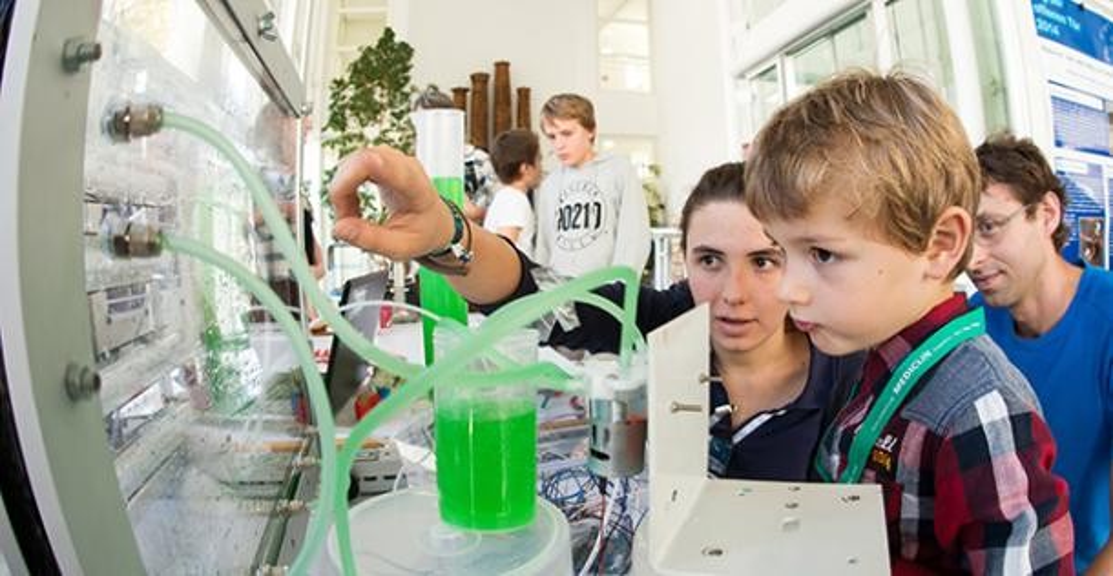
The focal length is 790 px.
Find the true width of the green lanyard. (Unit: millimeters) 23 millimetres
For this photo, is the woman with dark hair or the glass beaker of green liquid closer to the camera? The glass beaker of green liquid
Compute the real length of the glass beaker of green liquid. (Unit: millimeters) 123 millimetres
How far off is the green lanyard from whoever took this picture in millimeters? 720 millimetres
